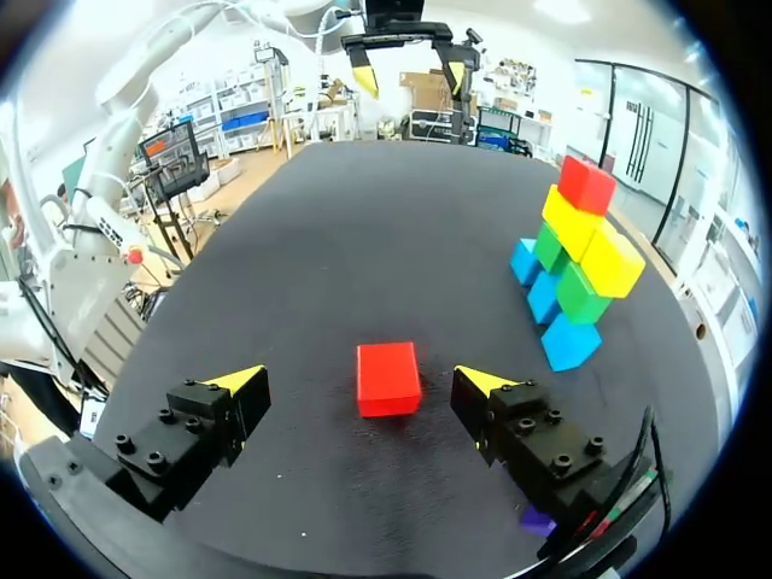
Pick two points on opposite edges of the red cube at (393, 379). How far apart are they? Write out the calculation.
Real span: about 2.9 cm
Endpoints: (356, 381), (419, 378)
Span in the image = sqrt((419 - 356)^2 + (381 - 378)^2) = 63 px
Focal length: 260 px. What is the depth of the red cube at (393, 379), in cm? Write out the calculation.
Distance = focal length * real span / span in the image = 260 * 2.9 / 63 = 12.0 cm
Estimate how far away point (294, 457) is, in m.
0.107
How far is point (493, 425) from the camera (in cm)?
6.3
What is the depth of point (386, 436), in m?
0.116
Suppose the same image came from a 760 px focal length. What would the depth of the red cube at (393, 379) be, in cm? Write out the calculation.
Distance = focal length * real span / span in the image = 760 * 2.9 / 63 = 35.0 cm
